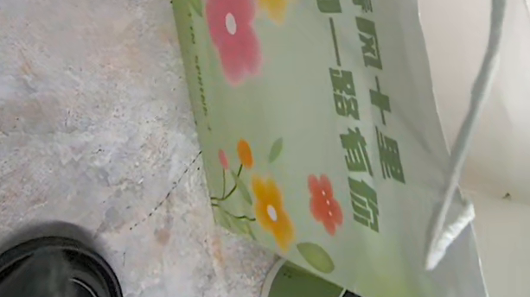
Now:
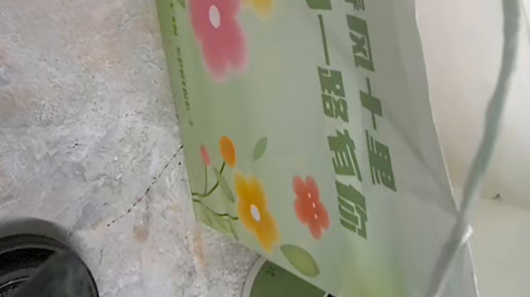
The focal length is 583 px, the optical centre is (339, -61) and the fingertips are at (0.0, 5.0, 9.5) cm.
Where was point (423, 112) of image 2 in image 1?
[428, 106]
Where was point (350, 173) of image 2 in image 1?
[362, 168]
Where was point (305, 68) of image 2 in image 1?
[317, 70]
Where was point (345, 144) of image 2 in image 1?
[356, 141]
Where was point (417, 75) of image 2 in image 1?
[421, 71]
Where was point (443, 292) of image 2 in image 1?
[451, 279]
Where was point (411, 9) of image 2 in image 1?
[415, 8]
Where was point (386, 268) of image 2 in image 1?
[397, 258]
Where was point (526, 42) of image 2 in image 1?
[527, 41]
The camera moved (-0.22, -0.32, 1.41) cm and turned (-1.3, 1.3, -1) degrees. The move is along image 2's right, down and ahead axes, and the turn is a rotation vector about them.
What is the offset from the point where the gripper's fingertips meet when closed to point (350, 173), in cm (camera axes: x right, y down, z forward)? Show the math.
Same point in image 1: (362, 168)
Lens distortion: small
With the camera's turn undone = (362, 168) rotated by (1.3, -1.3, 1) degrees = (345, 153)
Parallax in y = 153 − 173 = -20 px
Pixels from centre = 153 − (-61) = 214 px
Depth = (focal length × move down − pixels from centre × move ahead) / parallax = (583 × (-0.32) − 214 × 1.41) / (-20) = (-186.56 − 301.74) / (-20) = -488.3 / (-20) = 24.4 cm
Right of the camera ≈ 0.5 cm
Down from the camera ≈ 9.2 cm
From the fingertips = (right, down, depth) − fingertips = (0.5, 9.2, 24.4) − (0.0, 5.0, 9.5) = (0.5, 4.2, 14.9) cm
Between the fingers? no
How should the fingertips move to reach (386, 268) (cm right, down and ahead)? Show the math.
Same point in image 1: (397, 258)
Lens distortion: small
With the camera's turn undone = (397, 258) rotated by (1.3, -1.3, 1) degrees = (378, 241)
Parallax in y = 241 − 268 = -27 px
Pixels from centre = 241 − (-61) = 302 px
Depth = (focal length × move down − pixels from centre × move ahead) / parallax = (583 × (-0.32) − 302 × 1.41) / (-27) = (-186.56 − 425.82) / (-27) = -612.38 / (-27) = 22.7 cm
Right of the camera ≈ 1.8 cm
Down from the camera ≈ 12.0 cm
From the fingertips = (right, down, depth) − fingertips = (1.8, 12.0, 22.7) − (0.0, 5.0, 9.5) = (1.8, 7.0, 13.2) cm
Between the fingers? no
